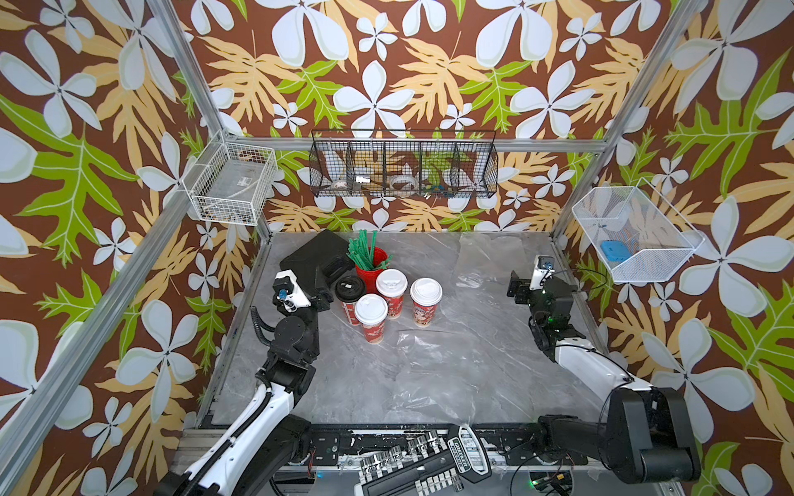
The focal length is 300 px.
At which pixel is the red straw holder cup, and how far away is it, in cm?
(379, 254), 98.8 cm
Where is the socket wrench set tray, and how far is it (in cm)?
(428, 465), 72.7 cm
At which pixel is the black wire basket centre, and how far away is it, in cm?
(426, 162), 97.7 cm
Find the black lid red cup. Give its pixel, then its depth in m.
(348, 288), 0.849 m
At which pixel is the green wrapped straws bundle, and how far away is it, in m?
(363, 254), 0.970 m
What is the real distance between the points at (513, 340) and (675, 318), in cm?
39.1
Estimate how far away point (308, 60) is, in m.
0.78
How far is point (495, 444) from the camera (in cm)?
76.8
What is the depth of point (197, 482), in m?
0.41
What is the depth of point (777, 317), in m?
0.53
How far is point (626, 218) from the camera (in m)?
0.88
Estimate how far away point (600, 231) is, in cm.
99.9
